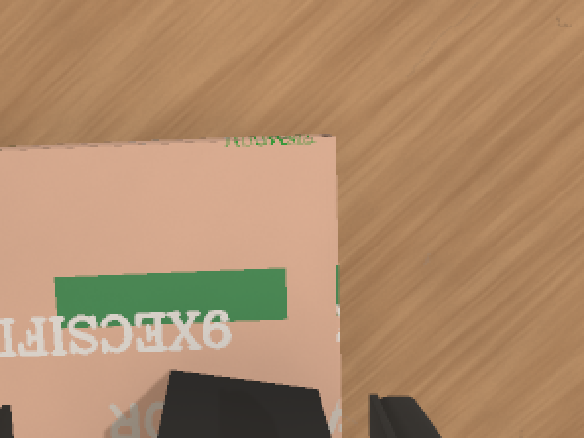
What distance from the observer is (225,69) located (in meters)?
0.177

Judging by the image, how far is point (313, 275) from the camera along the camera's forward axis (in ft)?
0.596

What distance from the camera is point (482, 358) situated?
205 millimetres

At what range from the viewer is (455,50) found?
0.183 metres

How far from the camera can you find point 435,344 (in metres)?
0.202

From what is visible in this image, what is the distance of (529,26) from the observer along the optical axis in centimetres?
18.4

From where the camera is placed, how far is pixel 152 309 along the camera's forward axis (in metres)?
0.179

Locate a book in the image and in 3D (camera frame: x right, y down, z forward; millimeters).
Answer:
[101,336], at (-55, 33, 179)

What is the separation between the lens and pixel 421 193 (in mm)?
191
